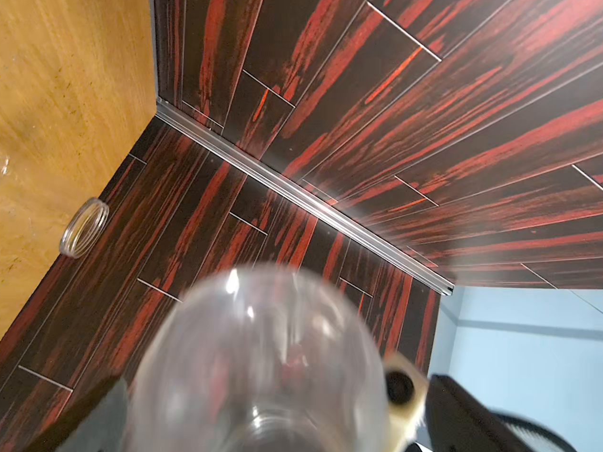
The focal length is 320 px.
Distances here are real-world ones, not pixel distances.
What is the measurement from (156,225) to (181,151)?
0.187m

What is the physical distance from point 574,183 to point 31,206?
29.55 inches

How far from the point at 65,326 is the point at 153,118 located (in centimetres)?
48.2

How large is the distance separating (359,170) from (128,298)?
55.4 cm

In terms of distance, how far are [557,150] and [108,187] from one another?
80.4cm

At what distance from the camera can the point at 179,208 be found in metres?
0.743

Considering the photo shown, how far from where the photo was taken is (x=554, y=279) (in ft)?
2.338

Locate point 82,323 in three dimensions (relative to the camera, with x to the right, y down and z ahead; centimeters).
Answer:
(-45.0, 18.7, 62.3)

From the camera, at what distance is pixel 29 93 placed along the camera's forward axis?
30.0 cm

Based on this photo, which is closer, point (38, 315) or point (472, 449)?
point (472, 449)

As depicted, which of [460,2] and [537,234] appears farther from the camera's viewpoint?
[537,234]

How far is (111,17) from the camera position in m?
0.365

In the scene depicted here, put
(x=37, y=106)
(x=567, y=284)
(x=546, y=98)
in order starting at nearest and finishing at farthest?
(x=37, y=106)
(x=546, y=98)
(x=567, y=284)

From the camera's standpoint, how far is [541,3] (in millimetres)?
308

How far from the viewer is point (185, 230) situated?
739 mm

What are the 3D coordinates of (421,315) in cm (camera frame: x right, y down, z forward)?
(33.2, 23.4, 95.5)

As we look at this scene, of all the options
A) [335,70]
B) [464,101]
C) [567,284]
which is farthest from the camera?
[567,284]

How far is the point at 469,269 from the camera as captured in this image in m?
0.848

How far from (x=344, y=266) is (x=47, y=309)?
0.689 meters

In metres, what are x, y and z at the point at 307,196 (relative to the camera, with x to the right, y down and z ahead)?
(0.012, -0.076, 0.850)

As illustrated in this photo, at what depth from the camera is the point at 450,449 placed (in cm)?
9.0

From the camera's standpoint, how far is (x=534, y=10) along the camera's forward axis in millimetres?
315

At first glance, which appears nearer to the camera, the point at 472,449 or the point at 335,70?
the point at 472,449
